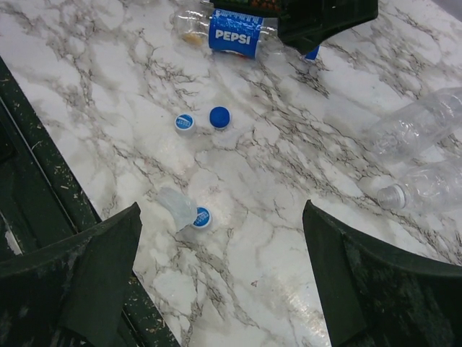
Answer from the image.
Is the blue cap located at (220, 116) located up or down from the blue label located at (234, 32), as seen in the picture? down
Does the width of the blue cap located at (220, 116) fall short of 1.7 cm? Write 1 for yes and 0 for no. 0
